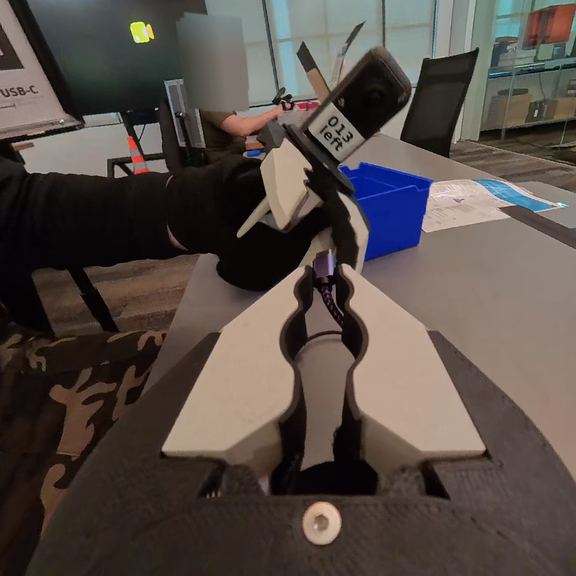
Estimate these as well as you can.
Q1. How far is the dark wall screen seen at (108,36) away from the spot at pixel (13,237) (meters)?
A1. 3.773 meters

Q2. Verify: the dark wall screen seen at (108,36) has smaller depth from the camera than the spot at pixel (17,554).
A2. no

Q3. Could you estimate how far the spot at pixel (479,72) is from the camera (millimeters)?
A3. 4234 millimeters

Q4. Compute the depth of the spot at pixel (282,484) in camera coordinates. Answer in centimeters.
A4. 22.6 centimeters

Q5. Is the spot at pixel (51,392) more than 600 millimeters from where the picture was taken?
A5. no

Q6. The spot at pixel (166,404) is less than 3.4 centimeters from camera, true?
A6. no

